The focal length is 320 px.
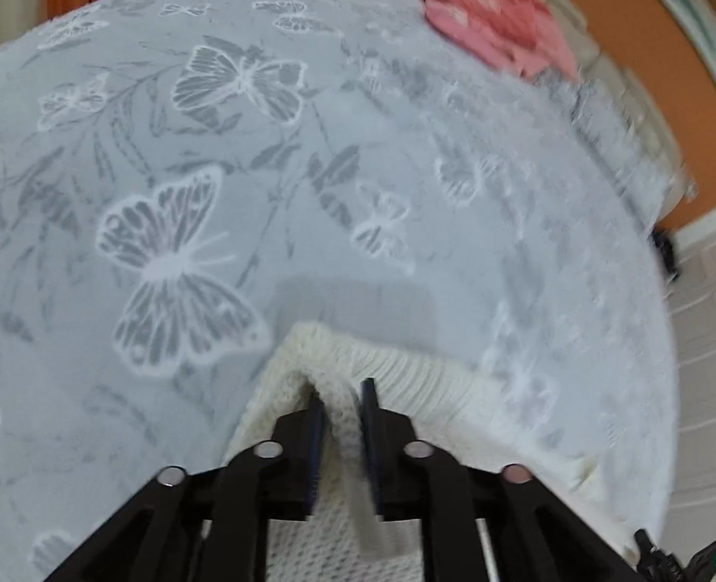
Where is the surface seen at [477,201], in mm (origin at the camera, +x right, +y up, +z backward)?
(120, 90, -299)

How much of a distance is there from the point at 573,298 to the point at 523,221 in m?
0.118

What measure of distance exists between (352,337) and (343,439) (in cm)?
7.4

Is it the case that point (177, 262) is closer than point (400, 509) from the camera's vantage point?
No

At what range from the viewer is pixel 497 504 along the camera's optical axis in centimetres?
6.1

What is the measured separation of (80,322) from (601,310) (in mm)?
573

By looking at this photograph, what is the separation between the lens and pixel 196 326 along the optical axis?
0.141 meters

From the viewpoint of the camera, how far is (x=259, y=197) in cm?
18.4

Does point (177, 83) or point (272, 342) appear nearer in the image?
point (272, 342)

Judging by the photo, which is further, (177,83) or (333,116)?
(333,116)

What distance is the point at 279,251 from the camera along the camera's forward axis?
0.177 m

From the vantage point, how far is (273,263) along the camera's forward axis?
17.3cm

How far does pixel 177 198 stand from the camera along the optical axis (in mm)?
158

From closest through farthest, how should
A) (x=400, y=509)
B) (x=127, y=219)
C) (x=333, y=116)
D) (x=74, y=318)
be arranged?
(x=400, y=509) < (x=74, y=318) < (x=127, y=219) < (x=333, y=116)

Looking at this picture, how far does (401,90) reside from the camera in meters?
0.326

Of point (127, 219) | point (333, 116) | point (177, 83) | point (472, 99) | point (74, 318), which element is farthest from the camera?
point (472, 99)

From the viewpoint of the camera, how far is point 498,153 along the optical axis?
1.263ft

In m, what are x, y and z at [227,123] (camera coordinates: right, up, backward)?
(-0.091, 0.120, -0.193)

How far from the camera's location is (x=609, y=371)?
0.343 meters

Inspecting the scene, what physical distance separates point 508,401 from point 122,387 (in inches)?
9.97

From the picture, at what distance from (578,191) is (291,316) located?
2.246 feet

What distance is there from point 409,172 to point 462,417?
0.647 feet

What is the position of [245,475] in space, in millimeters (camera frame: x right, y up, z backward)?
(-25, -42, -62)
